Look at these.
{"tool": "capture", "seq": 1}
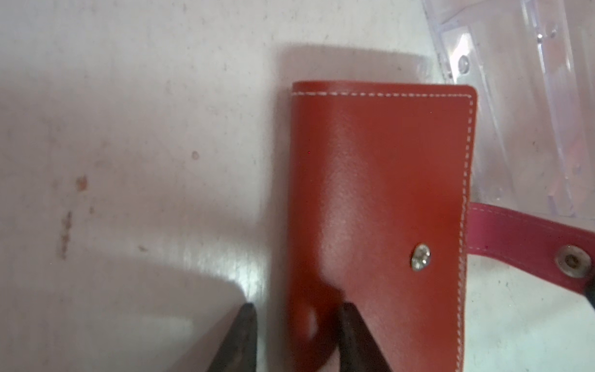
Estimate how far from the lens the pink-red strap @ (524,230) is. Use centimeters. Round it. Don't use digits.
twelve centimetres
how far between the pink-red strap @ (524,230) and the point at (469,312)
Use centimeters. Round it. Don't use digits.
six centimetres
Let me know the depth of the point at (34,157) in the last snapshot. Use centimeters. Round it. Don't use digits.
seven centimetres
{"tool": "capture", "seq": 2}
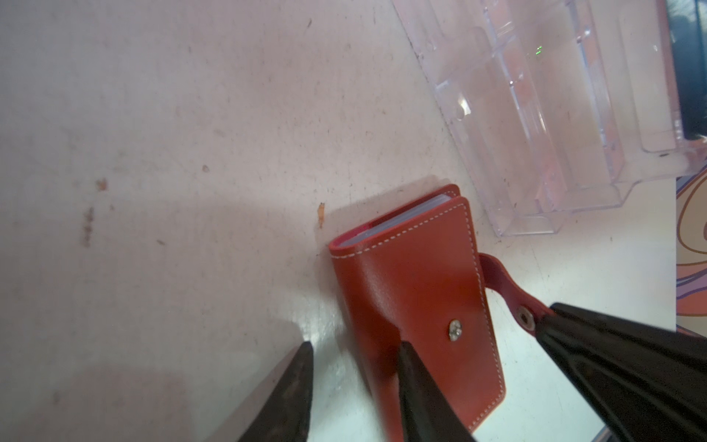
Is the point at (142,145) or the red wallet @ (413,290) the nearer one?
the point at (142,145)
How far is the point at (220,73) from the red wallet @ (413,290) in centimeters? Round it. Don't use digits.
ten centimetres
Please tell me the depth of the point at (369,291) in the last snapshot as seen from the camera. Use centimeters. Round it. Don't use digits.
nine centimetres
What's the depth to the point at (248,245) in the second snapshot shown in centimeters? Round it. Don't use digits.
nine centimetres
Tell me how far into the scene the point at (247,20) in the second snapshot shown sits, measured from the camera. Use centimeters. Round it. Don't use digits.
nine centimetres
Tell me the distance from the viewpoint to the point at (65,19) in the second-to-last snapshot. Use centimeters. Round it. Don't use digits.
seven centimetres
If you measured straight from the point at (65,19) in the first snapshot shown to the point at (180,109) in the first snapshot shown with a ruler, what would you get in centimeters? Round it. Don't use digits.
three centimetres
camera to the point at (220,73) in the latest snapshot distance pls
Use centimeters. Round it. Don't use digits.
eight centimetres
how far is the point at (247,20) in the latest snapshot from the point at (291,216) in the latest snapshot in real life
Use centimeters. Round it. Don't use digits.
seven centimetres
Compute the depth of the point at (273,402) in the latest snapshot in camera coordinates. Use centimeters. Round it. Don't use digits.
seven centimetres
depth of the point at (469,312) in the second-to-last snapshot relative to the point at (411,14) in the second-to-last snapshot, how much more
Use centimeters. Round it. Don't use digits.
five centimetres
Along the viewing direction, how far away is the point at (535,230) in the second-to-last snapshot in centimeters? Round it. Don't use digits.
twelve centimetres
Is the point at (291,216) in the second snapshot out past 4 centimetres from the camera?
yes
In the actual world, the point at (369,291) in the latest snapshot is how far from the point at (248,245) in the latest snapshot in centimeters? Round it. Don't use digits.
five centimetres
